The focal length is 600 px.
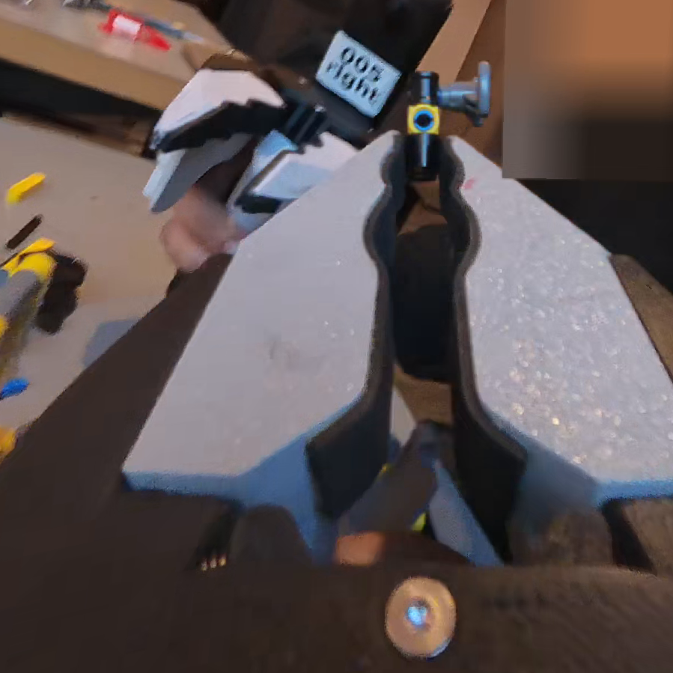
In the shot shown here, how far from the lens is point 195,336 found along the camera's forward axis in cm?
8.6

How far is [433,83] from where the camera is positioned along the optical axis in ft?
0.417

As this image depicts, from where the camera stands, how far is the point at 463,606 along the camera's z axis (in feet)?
0.185

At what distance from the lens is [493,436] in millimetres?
72

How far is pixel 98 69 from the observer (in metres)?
0.519

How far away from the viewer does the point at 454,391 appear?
8.1 cm

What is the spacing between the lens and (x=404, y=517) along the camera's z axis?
0.196 m

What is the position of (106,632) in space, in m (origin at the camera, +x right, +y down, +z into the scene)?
(-0.017, 0.022, 0.059)

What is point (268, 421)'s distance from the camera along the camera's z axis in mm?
76

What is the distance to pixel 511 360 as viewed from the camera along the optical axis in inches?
3.05
